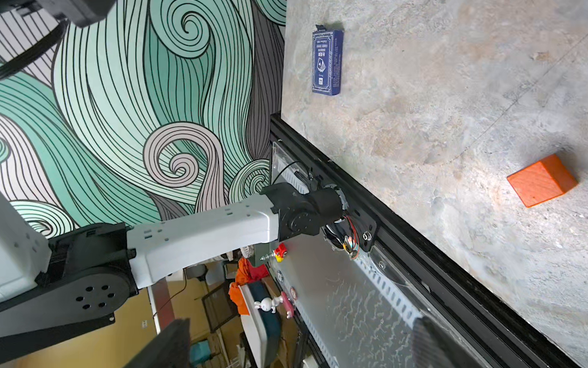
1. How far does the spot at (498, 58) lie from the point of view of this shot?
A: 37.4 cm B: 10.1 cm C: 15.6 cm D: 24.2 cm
D
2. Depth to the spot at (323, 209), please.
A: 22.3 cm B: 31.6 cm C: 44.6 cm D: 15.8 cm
C
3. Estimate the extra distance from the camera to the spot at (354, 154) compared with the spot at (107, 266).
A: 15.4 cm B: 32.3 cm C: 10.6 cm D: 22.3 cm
A
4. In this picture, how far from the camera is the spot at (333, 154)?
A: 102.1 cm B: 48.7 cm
B
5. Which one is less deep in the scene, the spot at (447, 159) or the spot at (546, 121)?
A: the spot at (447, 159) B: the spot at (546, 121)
B
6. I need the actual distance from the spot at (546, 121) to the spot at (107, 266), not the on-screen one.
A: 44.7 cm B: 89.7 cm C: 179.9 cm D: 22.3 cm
A
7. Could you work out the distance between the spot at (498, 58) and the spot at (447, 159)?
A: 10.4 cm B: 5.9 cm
A
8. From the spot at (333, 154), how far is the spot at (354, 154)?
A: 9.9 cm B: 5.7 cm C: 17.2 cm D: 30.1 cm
B
